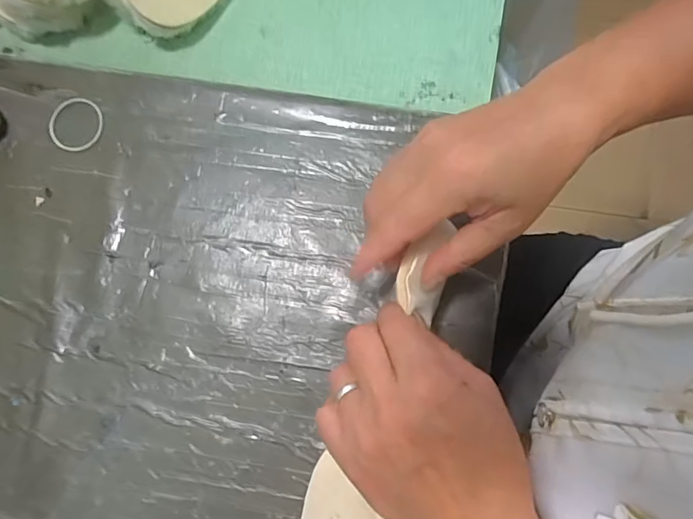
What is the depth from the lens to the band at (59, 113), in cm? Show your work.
Edges: (48, 124), (103, 124)
Real span parallel to the image plane ≈ 4.3 cm
Apparent span = 103 - 48 = 55 px
Focal length ≈ 490 px
Depth = focal length · real span / apparent span = 490 · 4.3 / 55 = 38.3 cm
